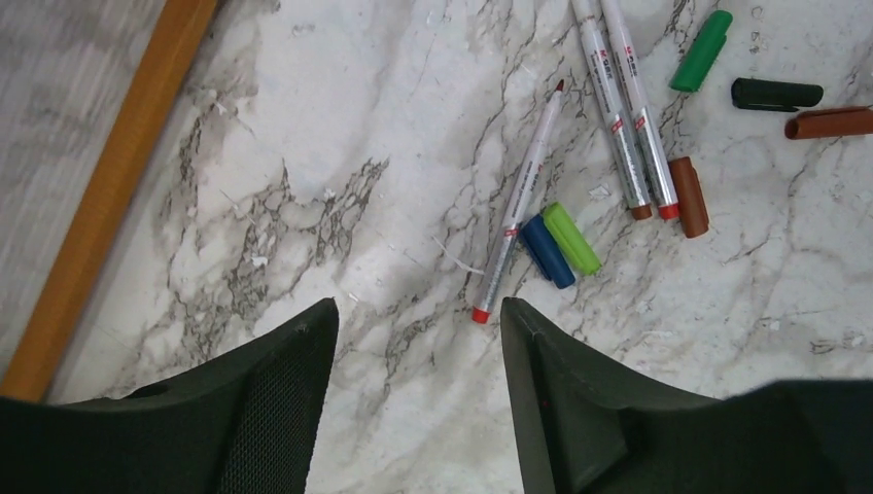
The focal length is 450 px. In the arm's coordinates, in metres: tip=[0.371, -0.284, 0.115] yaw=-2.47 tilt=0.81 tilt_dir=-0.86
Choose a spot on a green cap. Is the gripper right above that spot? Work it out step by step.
Green cap: pixel (577, 251)
Where the gripper would land: (433, 274)
Offset right in the image ≈ 0.076 m
Offset up in the image ≈ 0.014 m
Image right, in the arm's axes = (cos(yaw), sin(yaw)) = (cos(-2.47), sin(-2.47)) = (-0.783, -0.622)
Image up, in the arm's axes = (-sin(yaw), cos(yaw)) = (0.622, -0.783)
Move = offset right × image right + offset up × image up = 0.076 × (-0.783, -0.622) + 0.014 × (0.622, -0.783) = (-0.051, -0.058) m
Goal = tip + move = (0.371, -0.284) + (-0.051, -0.058) = (0.320, -0.342) m
Length of the move = √((-0.051)² + (-0.058)²) = 0.077 m
Lined up (within 0.02 m)? 0.077 ≥ 0.02, so no
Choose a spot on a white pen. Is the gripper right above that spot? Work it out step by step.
White pen: pixel (531, 165)
Where the gripper would land: (433, 274)
Offset right in the image ≈ 0.052 m
Offset up in the image ≈ 0.059 m
Image right, in the arm's axes = (cos(yaw), sin(yaw)) = (cos(-2.47), sin(-2.47)) = (-0.783, -0.622)
Image up, in the arm's axes = (-sin(yaw), cos(yaw)) = (0.622, -0.783)
Move = offset right × image right + offset up × image up = 0.052 × (-0.783, -0.622) + 0.059 × (0.622, -0.783) = (-0.004, -0.079) m
Goal = tip + move = (0.371, -0.284) + (-0.004, -0.079) = (0.367, -0.363) m
Length of the move = √((-0.004)² + (-0.079)²) = 0.079 m
Lined up (within 0.02 m)? 0.079 ≥ 0.02, so no
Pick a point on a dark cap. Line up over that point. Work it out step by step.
Dark cap: pixel (756, 95)
Where the gripper would land: (433, 274)
Offset right in the image ≈ 0.165 m
Offset up in the image ≈ 0.094 m
Image right, in the arm's axes = (cos(yaw), sin(yaw)) = (cos(-2.47), sin(-2.47)) = (-0.783, -0.622)
Image up, in the arm's axes = (-sin(yaw), cos(yaw)) = (0.622, -0.783)
Move = offset right × image right + offset up × image up = 0.165 × (-0.783, -0.622) + 0.094 × (0.622, -0.783) = (-0.071, -0.176) m
Goal = tip + move = (0.371, -0.284) + (-0.071, -0.176) = (0.300, -0.460) m
Length of the move = √((-0.071)² + (-0.176)²) = 0.190 m
Lined up before moving (within 0.02 m)? 0.190 ≥ 0.02, so no
